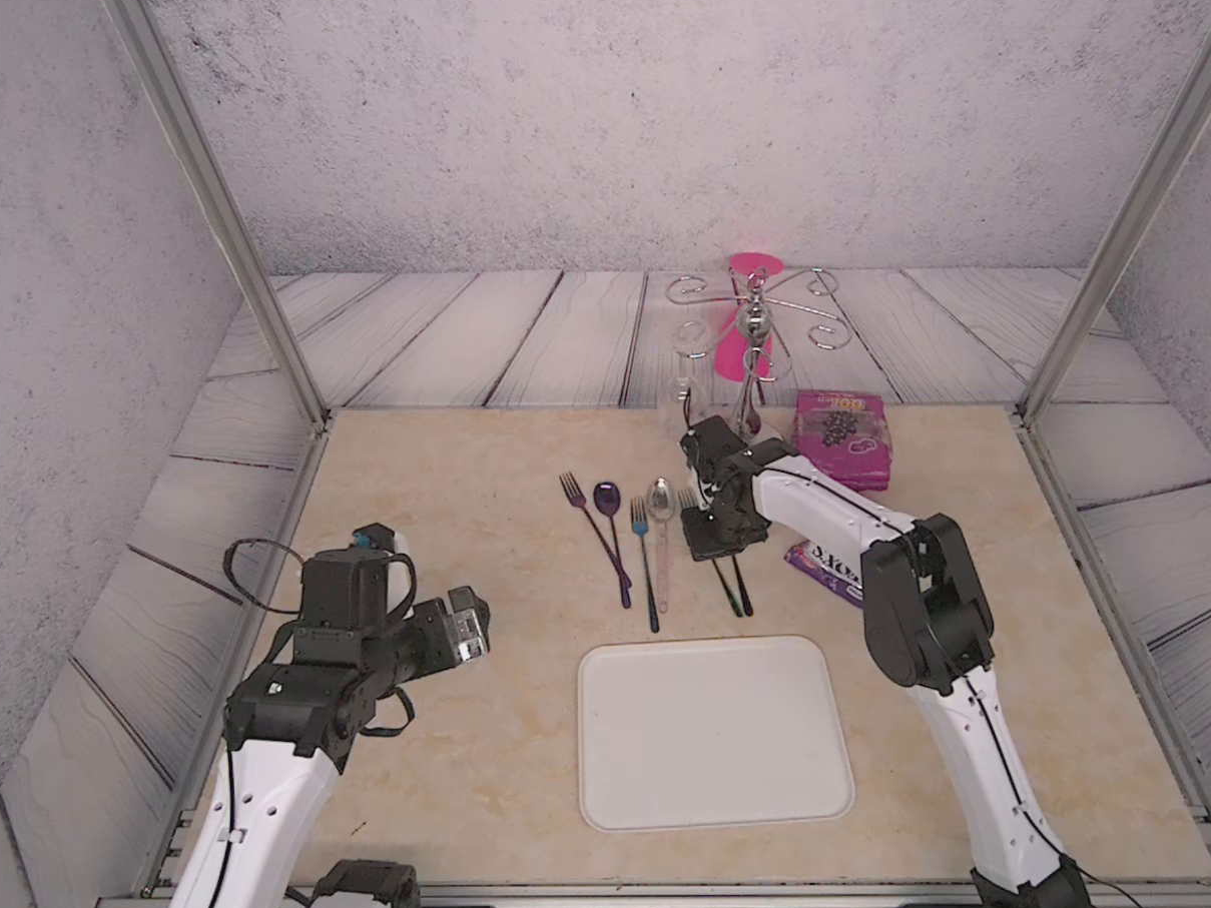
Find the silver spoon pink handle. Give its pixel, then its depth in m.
(655, 500), 1.094 m
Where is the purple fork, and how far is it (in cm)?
(570, 486), 112.9 cm
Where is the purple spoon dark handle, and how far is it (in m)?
(607, 496), 1.109 m
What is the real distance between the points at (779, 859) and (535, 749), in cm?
29.5
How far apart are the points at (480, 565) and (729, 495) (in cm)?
41.6
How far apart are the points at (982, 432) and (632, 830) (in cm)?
82.6
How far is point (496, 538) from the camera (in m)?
1.080
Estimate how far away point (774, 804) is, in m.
0.832
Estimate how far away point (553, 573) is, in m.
1.041
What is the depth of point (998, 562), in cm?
105.3
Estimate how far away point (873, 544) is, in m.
0.647
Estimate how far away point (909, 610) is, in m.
0.622
